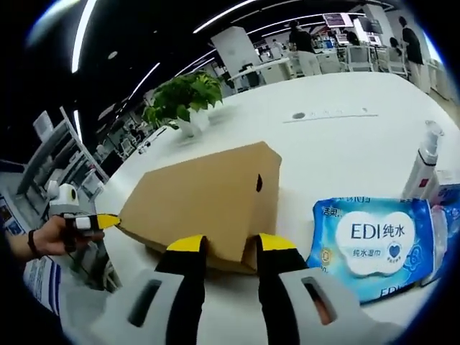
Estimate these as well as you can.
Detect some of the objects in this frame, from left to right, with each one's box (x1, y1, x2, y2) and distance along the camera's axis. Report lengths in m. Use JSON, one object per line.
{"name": "white office chair", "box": [121, 138, 135, 159], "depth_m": 4.497}
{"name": "green potted plant", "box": [143, 71, 222, 137], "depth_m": 0.529}
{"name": "white office chair", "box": [297, 51, 322, 76], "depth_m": 1.763}
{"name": "white office chair", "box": [316, 53, 342, 74], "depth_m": 1.693}

